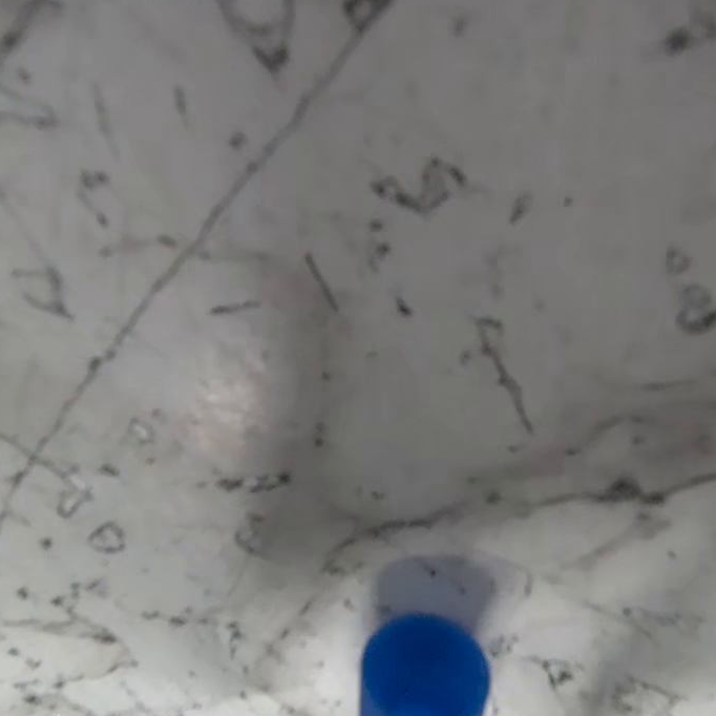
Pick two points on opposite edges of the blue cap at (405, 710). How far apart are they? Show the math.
True size ≈ 1.4 cm
Edges: (360, 708), (483, 714)
Size in pixels = sqrt((483 - 360)^2 + (714 - 708)^2) = 123 px
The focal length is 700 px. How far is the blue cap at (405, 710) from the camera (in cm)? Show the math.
Distance from the camera = focal length * true size / size in pixels = 700 * 1.4 / 123 = 8.0 cm
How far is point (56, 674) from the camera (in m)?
0.104
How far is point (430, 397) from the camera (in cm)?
7.1
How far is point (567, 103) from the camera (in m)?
0.055
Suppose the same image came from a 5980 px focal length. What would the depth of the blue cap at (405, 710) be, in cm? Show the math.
Distance from the camera = focal length * true size / size in pixels = 5980 * 1.4 / 123 = 68.1 cm
